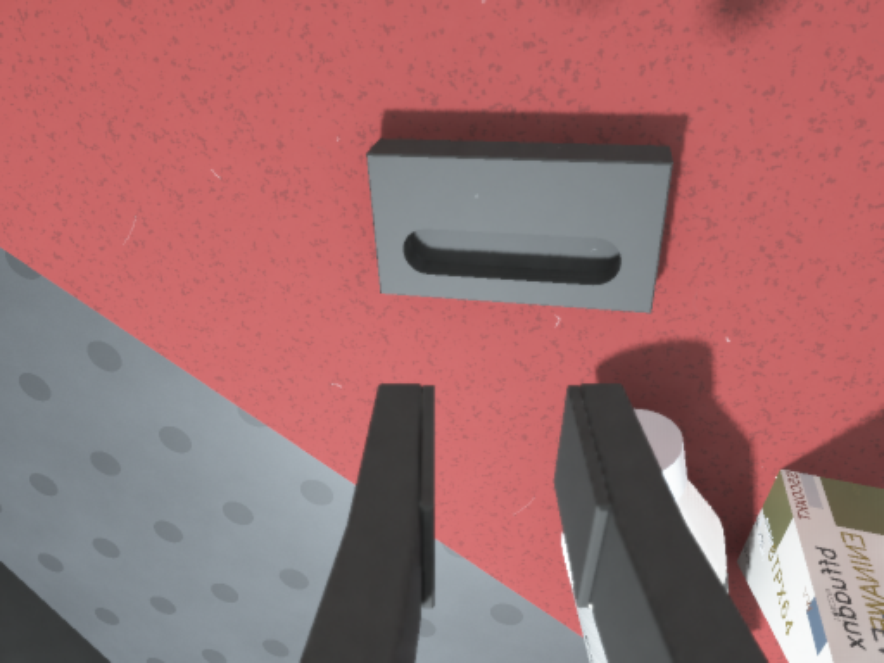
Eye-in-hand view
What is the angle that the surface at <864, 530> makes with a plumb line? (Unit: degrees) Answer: 0
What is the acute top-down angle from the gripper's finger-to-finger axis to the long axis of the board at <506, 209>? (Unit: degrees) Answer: 3
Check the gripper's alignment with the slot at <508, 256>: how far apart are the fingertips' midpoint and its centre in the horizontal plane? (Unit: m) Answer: 0.011
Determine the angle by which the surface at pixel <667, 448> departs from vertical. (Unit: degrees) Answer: 0
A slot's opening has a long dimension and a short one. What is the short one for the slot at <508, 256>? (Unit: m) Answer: 0.013
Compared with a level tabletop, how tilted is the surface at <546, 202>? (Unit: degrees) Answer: 0
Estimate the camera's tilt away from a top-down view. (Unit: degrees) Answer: 35
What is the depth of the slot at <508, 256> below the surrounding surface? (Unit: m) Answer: 0.008
